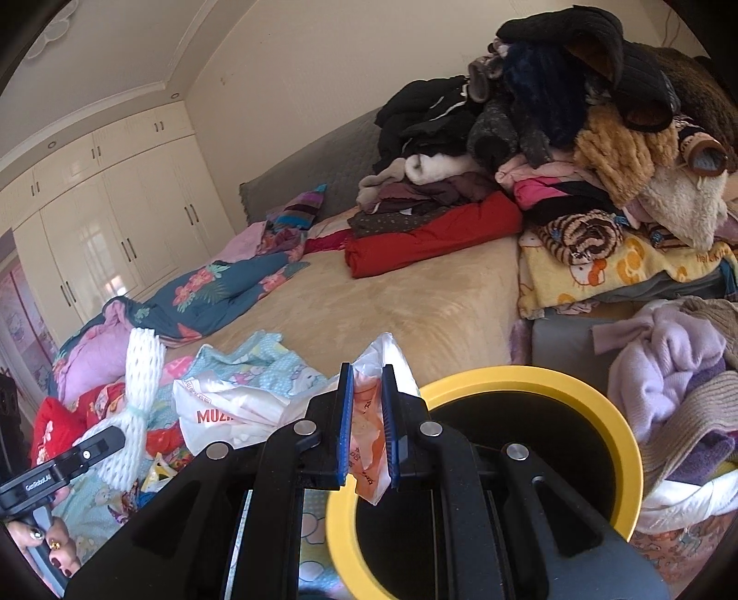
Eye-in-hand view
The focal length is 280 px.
Tell which is farther away: the bin located at 530,383 or the bed located at 392,304.
A. the bed
B. the bin

A

How far does the camera sit from point 189,215?
A. 98.9 inches
B. 210.1 inches
C. 446.5 inches

A

Report the depth value at point 259,171.
A. 86.5 inches
B. 122.8 inches

A

Is point 243,218 in front of point 373,197, as seen from the camera?
A. No
B. Yes

A

Please report the distance between the lens and point 333,501.
A. 14.3 inches
B. 8.0 inches

B

Can you tell how far point 259,204 is from the camera?
A. 81.8 inches
B. 167.5 inches
C. 40.0 inches

A

What's the spatial distance between the bin located at 530,383 and point 259,204?
A. 145.5 inches
B. 89.8 inches

B

Give me the range from the camera to point 466,346.
A. 38.9 inches
B. 18.2 inches

B

